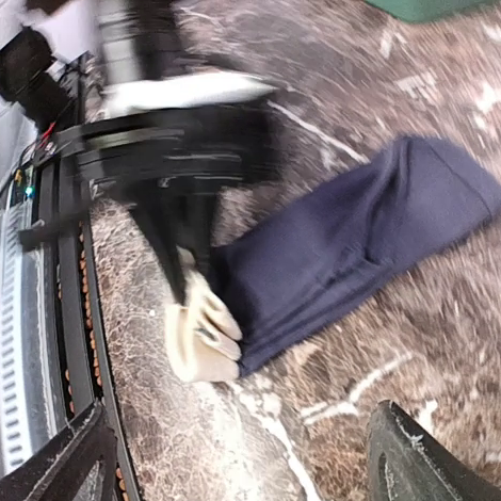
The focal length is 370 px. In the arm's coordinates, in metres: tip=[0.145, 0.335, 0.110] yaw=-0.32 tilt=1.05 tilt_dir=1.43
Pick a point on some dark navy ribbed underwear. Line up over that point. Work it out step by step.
Dark navy ribbed underwear: pixel (318, 257)
Spot straight below the gripper: (298, 450)
Gap right in the image ≈ 0.023 m
Gap up in the image ≈ 0.102 m
Image right, in the arm's axes = (cos(yaw), sin(yaw)) = (cos(-0.32), sin(-0.32)) = (0.949, -0.315)
Image up, in the arm's axes = (-sin(yaw), cos(yaw)) = (0.315, 0.949)
Move = gap right × image right + gap up × image up = 0.023 × (0.949, -0.315) + 0.102 × (0.315, 0.949) = (0.054, 0.090) m
Target = tip + move = (0.145, 0.335) + (0.054, 0.090) = (0.199, 0.425) m
Length of the move = √(0.054² + 0.090²) = 0.105 m
Lined up to begin with (within 0.02 m)? 0.105 ≥ 0.02, so no
